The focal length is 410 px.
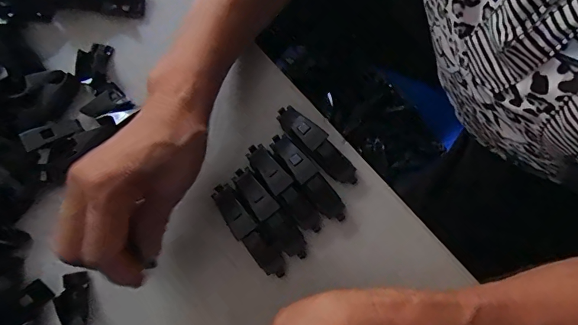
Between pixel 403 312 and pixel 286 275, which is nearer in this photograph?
pixel 403 312

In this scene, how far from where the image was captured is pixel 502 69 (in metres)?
0.241

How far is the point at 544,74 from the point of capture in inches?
8.54

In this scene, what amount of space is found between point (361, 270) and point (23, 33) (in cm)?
34.6

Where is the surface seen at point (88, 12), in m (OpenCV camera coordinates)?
(-0.178, -0.134, 0.369)

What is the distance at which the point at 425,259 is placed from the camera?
0.299 m

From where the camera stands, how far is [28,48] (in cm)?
35.9

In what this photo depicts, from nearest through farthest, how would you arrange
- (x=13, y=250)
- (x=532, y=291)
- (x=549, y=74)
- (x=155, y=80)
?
(x=549, y=74) → (x=532, y=291) → (x=155, y=80) → (x=13, y=250)

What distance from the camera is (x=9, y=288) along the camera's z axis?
32.8 centimetres

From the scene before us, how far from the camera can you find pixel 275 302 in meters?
0.310

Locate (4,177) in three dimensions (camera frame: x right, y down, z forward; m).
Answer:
(-0.222, 0.011, 0.335)

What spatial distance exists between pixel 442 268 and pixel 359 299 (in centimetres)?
8.3

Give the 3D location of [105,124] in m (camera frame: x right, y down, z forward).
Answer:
(-0.144, -0.030, 0.329)

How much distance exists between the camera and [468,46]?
259mm

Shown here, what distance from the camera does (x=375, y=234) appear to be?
311 millimetres

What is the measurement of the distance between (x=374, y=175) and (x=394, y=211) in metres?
0.032

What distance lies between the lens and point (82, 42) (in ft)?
1.206

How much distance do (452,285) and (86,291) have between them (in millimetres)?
270

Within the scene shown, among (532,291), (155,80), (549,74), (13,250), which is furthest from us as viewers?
(13,250)

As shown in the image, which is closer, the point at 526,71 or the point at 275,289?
the point at 526,71

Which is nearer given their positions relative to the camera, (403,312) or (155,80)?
(403,312)

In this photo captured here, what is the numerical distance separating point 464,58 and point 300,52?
1.957 feet

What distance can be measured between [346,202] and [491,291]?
117mm
